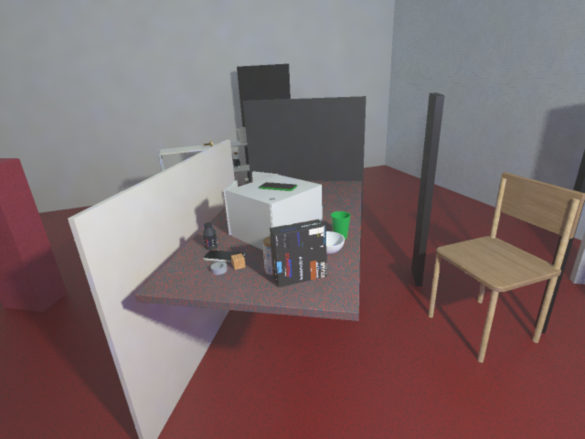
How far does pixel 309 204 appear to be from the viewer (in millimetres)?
1357

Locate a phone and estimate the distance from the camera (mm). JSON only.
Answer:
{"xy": [278, 187], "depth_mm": 1358}

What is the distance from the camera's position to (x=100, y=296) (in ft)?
3.650

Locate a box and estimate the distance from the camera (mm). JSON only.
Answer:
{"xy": [298, 251], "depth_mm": 1060}

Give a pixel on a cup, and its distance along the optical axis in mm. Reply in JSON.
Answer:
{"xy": [340, 223], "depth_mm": 1332}

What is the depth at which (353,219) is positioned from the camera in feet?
5.125

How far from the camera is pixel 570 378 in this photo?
5.403 feet

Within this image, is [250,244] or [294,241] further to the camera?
[250,244]

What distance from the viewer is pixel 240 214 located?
1.354 meters

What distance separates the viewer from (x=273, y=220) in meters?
1.234

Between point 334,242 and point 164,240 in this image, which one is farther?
point 164,240

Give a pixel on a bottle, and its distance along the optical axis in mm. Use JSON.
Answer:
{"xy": [209, 237], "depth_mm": 1324}

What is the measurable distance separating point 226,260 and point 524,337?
1.739m

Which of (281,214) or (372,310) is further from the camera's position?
(372,310)

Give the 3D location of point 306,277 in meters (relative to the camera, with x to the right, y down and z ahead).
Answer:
(0.046, 0.187, 1.105)

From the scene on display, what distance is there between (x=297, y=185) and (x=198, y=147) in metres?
1.320

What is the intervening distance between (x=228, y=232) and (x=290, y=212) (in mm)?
346

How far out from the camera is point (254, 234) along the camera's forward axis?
133.0 centimetres

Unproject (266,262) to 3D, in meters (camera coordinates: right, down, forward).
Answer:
(-0.086, 0.140, 1.135)

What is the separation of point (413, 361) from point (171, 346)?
47.61 inches

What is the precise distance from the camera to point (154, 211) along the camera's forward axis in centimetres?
139.0
